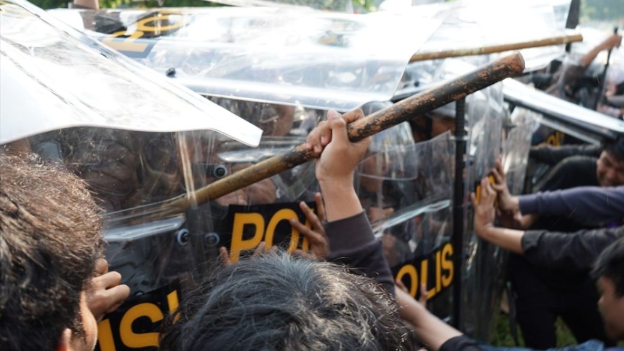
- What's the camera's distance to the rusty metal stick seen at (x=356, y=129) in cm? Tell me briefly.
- Around 140 cm.
